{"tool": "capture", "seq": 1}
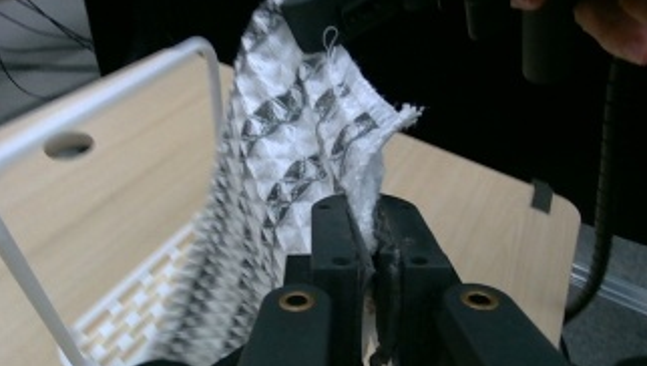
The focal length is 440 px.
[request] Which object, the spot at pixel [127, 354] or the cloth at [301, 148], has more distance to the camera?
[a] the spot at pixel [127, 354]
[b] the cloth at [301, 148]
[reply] a
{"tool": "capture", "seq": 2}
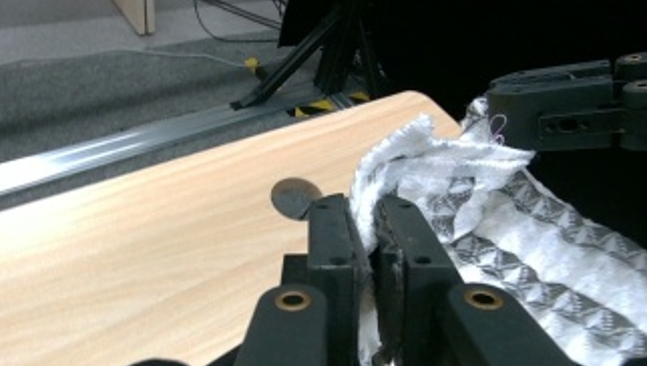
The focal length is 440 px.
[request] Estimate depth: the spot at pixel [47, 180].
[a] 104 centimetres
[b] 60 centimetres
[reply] a
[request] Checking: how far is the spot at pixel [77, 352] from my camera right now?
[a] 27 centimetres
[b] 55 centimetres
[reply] a
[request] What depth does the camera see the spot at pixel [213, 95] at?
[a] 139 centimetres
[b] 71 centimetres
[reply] a
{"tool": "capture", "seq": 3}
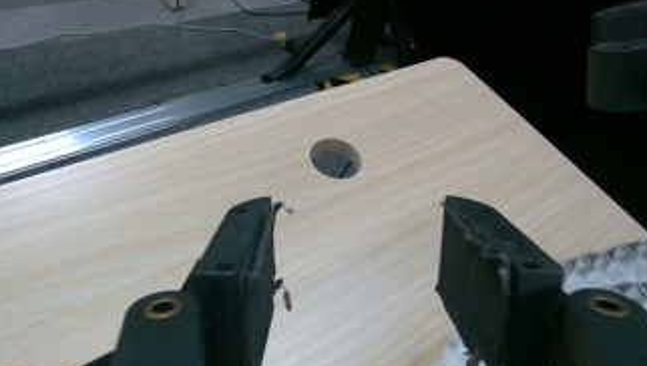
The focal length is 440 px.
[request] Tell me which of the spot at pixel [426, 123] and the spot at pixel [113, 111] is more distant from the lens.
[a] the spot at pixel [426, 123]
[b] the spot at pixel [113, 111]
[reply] b
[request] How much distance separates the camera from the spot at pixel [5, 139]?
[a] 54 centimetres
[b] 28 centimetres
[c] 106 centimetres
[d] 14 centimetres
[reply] c
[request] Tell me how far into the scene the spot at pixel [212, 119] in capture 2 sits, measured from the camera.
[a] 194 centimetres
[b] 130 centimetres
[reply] b
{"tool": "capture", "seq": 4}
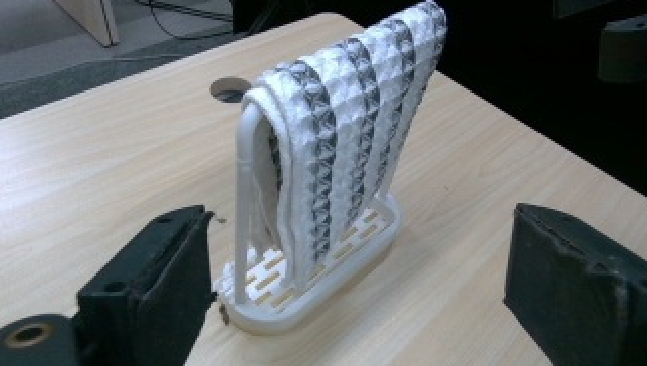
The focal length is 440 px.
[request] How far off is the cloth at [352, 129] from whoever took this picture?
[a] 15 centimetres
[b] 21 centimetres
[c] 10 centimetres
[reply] b
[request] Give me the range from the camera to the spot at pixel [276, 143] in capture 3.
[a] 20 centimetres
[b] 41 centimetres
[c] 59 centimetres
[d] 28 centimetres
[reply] b
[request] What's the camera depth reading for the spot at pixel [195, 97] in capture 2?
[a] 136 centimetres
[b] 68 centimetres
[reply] a
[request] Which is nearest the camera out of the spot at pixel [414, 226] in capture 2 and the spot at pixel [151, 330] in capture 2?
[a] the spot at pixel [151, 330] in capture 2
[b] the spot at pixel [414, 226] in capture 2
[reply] b
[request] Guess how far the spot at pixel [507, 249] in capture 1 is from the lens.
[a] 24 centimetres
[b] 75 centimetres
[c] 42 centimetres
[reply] c
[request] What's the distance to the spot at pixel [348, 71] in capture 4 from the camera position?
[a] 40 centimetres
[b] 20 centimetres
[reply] b
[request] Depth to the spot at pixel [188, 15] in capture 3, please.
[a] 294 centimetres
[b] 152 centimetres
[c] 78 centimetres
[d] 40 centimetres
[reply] b
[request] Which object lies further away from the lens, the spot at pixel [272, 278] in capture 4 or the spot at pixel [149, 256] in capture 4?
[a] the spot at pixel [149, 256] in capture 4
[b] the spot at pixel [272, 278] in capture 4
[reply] b
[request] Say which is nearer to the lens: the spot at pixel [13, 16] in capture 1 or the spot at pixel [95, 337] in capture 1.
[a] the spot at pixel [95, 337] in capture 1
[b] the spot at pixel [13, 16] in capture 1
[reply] a
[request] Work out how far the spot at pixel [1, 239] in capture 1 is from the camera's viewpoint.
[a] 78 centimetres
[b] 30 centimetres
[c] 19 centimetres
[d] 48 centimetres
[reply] c
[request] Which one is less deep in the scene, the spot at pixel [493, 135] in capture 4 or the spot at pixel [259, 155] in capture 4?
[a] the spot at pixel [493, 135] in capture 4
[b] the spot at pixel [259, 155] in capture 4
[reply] b
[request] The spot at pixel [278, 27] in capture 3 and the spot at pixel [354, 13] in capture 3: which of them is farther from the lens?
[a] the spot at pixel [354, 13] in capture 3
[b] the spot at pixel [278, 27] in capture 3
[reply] b
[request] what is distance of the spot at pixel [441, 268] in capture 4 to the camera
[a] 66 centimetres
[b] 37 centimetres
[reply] b
